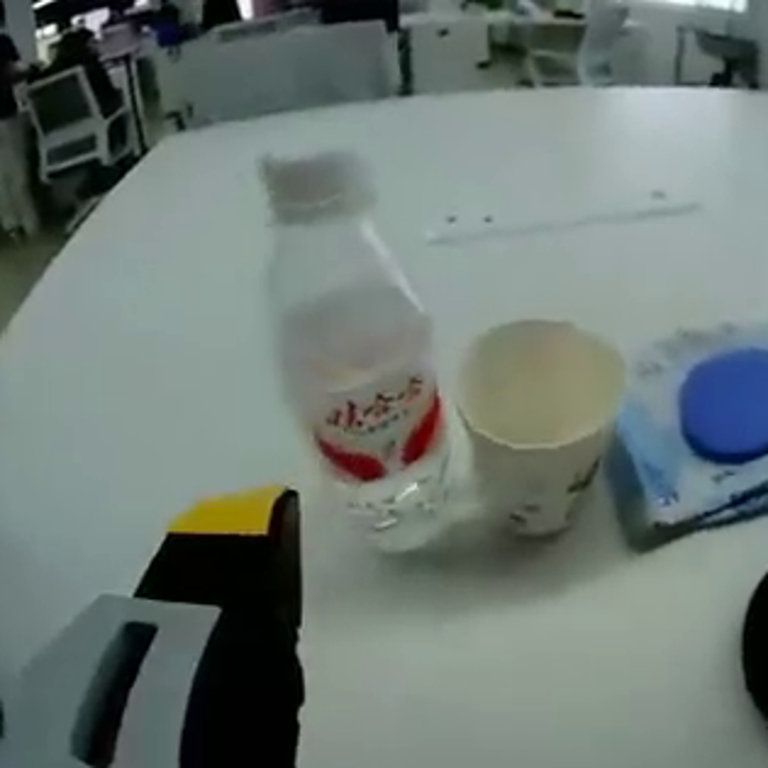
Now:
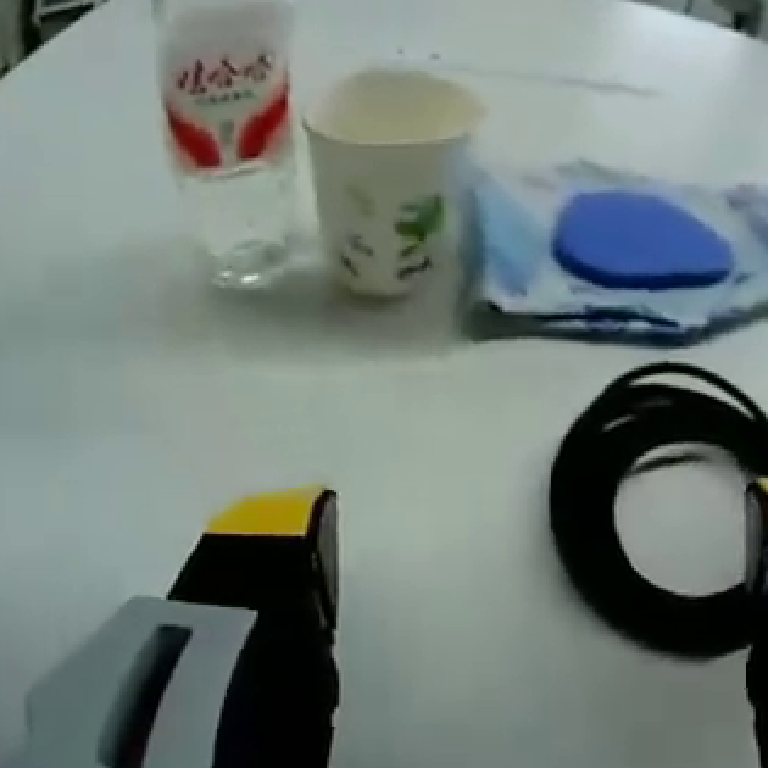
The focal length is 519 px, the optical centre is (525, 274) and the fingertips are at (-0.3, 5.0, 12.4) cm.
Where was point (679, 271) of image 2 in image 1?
out of view
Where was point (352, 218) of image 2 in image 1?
[523, 494]
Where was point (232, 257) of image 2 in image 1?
[385, 510]
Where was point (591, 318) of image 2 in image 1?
[737, 503]
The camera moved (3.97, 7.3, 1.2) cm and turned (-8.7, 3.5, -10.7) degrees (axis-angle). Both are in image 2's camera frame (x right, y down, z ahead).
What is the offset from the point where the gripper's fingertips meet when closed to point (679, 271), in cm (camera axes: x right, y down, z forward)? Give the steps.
In image 1: out of view, so can't triangulate
Estimated depth ~ 26.4 cm
Right of the camera ~ 8.0 cm
Down from the camera ~ -0.1 cm
Offset = (right, down, depth) - fingertips = (8.0, -0.1, 26.4) - (-0.3, 5.0, 12.4) = (8.3, -5.1, 14.0) cm
Would closing now pinch that exact spot? no
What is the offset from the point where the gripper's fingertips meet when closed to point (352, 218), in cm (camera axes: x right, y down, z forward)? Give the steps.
In image 1: (523, 494)
Lens distortion: too large to triangulate
Estimated depth ~ 18.4 cm
Right of the camera ~ -6.4 cm
Down from the camera ~ -2.1 cm
Offset = (right, down, depth) - fingertips = (-6.4, -2.1, 18.4) - (-0.3, 5.0, 12.4) = (-6.1, -7.1, 6.0) cm
Would closing now pinch that exact spot? no
